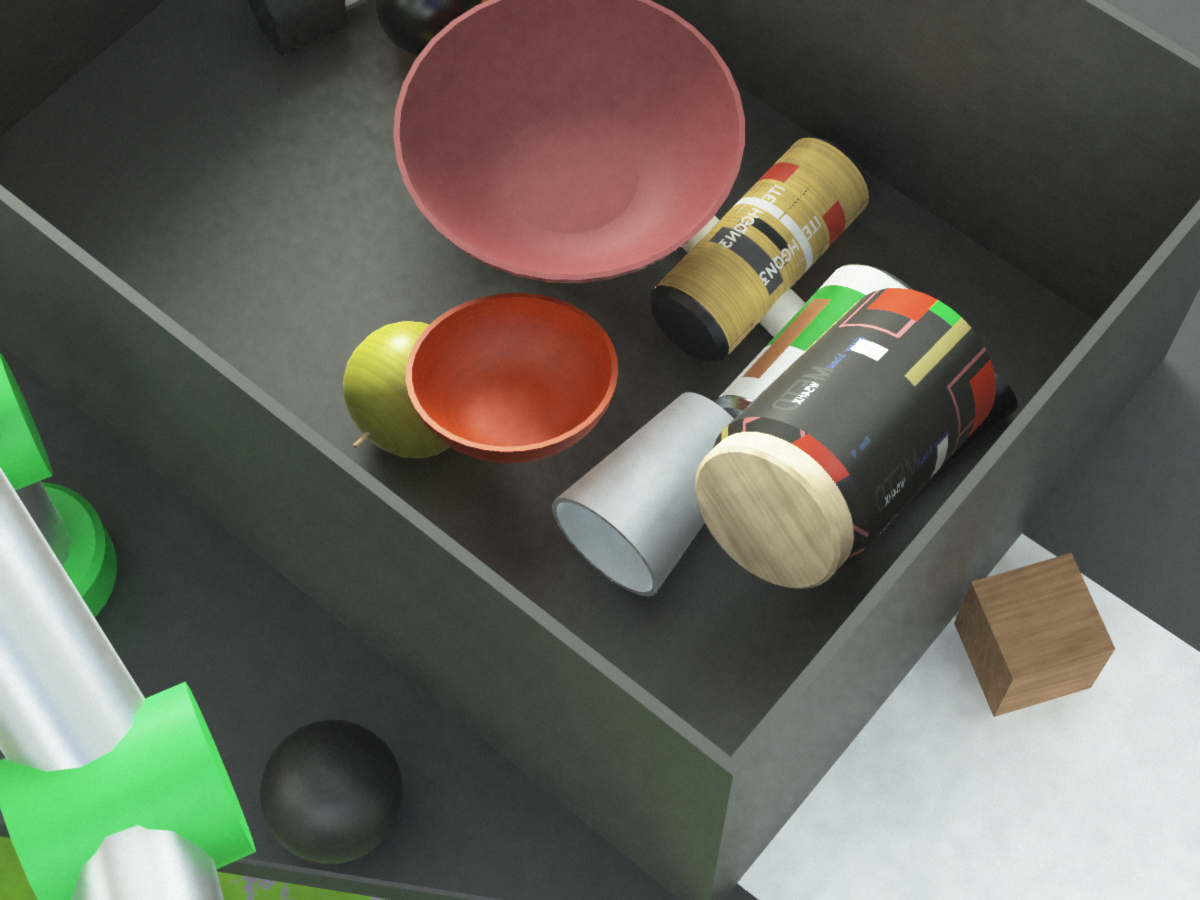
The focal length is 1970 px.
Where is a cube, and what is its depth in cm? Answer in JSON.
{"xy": [1033, 634], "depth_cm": 94.1}
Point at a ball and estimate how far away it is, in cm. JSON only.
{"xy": [331, 791], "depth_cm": 89.3}
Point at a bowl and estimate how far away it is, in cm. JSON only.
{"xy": [569, 135], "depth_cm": 102.8}
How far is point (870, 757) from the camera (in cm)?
96.8
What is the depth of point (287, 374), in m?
1.065
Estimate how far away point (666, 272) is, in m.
1.094
